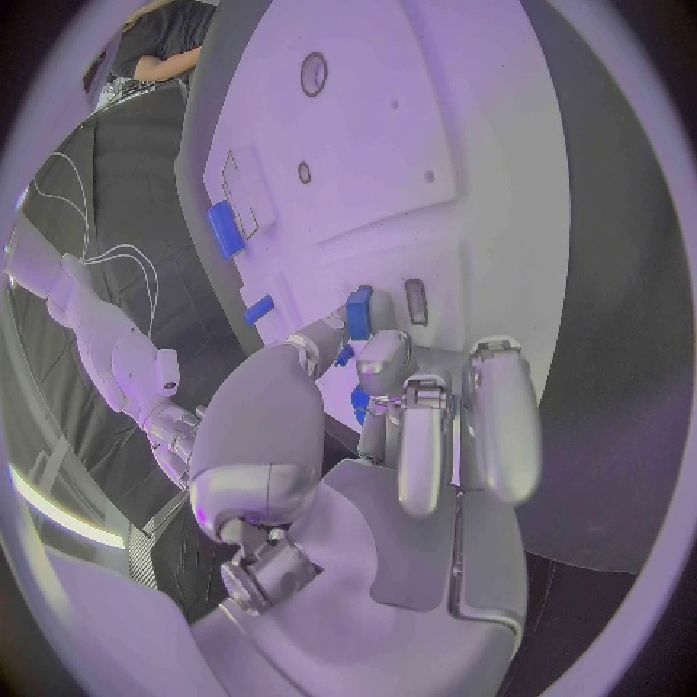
Question: Does the surface at 407,153 or the surface at 224,249 sit farther from the camera?
Answer: The surface at 224,249.

Question: How far is the surface at 225,349 to the surface at 407,153? (Unit: cm)
Answer: 123.9 cm.

Question: Give me the direct distance from the surface at 240,265 to the surface at 224,249. (Unit: cm)
Answer: 6.5 cm.

Question: depth check: the surface at 240,265 vs the surface at 204,299, which is farther
Answer: The surface at 204,299.

